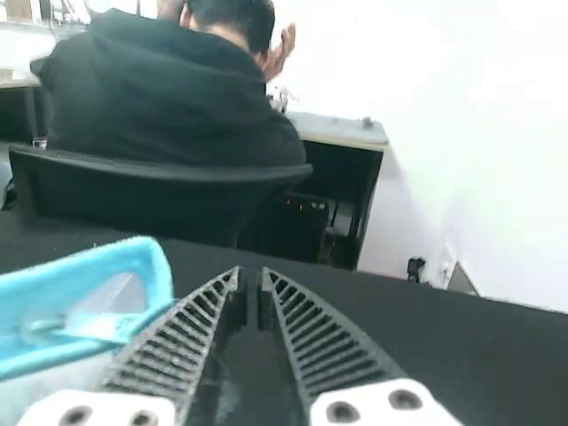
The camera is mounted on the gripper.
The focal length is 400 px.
Query: What's the depth of the chair @ (x=161, y=196) in this frame, in centimetres?
Result: 54.3 cm
Query: distance camera the surface at (x=54, y=109)
In centimetres, please.
Result: 57.1 cm
Query: Depth of the surface at (x=351, y=294) from the viewer, in centimetres?
Result: 40.9 cm
Query: Please identify which of the surface at (x=382, y=124) and the surface at (x=478, y=266) is nearest the camera.
Result: the surface at (x=478, y=266)
Query: How far off is the surface at (x=400, y=59) from whoever took this picture, in centimetres?
Result: 127.5 cm
Query: Depth of the surface at (x=329, y=218) from the viewer, in centimetres?
Result: 132.0 cm
Query: Need depth of the surface at (x=473, y=183) from the camera. In centimetres, please.
Result: 99.8 cm
